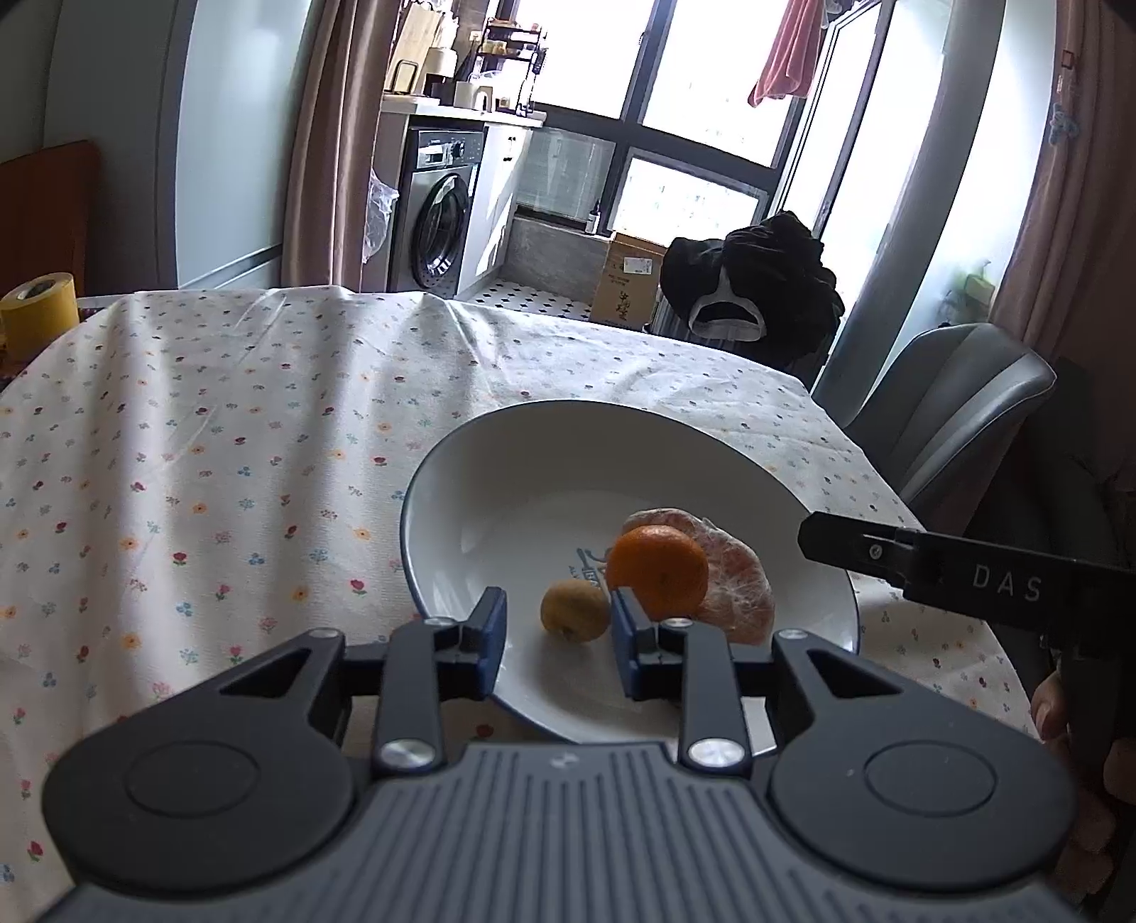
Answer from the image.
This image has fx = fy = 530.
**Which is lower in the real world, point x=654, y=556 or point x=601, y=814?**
point x=654, y=556

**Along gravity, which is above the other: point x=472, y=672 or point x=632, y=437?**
point x=472, y=672

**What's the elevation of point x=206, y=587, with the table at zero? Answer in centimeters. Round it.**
0

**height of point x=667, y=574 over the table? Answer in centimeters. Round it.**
3

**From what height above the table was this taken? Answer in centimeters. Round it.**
18

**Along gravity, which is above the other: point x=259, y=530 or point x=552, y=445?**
point x=552, y=445

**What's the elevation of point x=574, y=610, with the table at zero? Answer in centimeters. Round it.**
2

